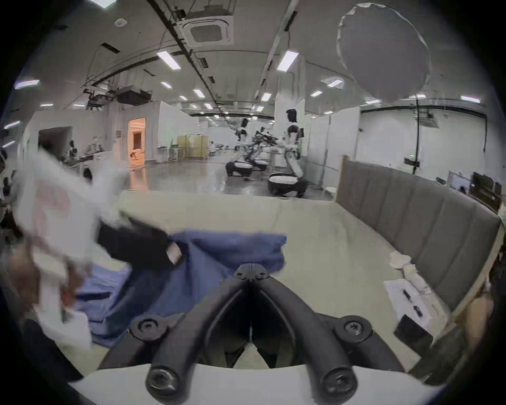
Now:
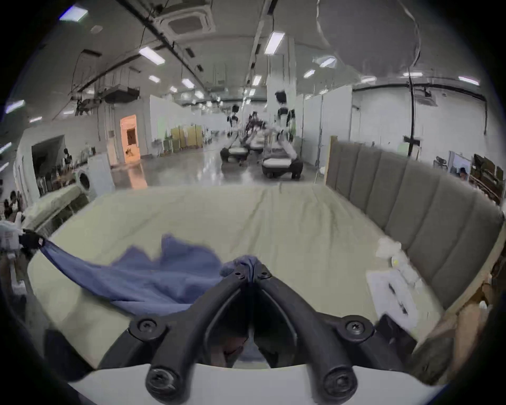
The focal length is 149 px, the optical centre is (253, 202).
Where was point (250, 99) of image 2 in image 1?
[257, 115]
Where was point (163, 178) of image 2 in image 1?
[166, 185]
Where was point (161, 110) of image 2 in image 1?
[169, 117]
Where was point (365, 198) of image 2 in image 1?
[377, 215]
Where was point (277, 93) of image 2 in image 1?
[288, 110]
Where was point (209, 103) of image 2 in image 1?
[216, 116]
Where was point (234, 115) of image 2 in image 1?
[243, 129]
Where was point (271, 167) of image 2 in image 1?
[279, 183]
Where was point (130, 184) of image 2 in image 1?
[132, 187]
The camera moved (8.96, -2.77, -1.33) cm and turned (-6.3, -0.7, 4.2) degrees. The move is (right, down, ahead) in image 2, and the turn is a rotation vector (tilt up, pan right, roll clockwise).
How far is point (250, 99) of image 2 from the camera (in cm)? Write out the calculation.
Same point in image 1: (257, 115)
Lens distortion: too large to triangulate
Estimated depth ≈ 661.4 cm
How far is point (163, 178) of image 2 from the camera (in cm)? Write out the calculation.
Same point in image 1: (166, 185)
Lens distortion: too large to triangulate
Estimated depth ≈ 293.1 cm
